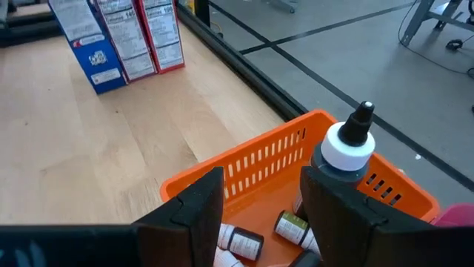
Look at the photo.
(1) Suppose the picture is rotated 180 degrees. Which side of the gripper would the black nozzle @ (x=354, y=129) then be on, left or right? Format: JSON
Solution: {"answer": "left"}
(2) For a grab at the centre of this view, which way would the grab be too far relative to the black nozzle, left or right? Format: JSON
Solution: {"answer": "left"}
